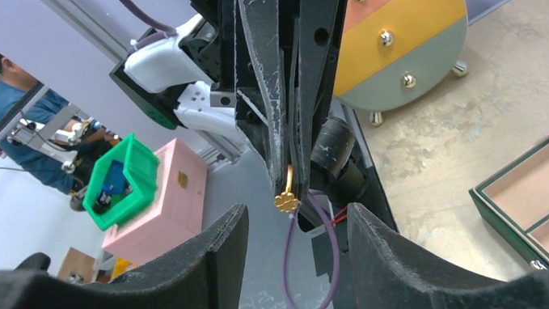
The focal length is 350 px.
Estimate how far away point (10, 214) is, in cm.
234.2
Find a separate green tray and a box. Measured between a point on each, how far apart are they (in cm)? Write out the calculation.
Separate green tray: at (131, 153), depth ≈ 69.7 cm
Box: at (138, 240), depth ≈ 68.3 cm
Difference across the image ≈ 17.3 cm
Depth difference = 69.7 - 68.3 = 1.4 cm
Total distance = √(difference across the image² + depth difference²) = √(17.3² + 1.4²) = 17.4 cm
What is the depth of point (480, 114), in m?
0.498
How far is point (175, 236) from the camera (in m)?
0.689
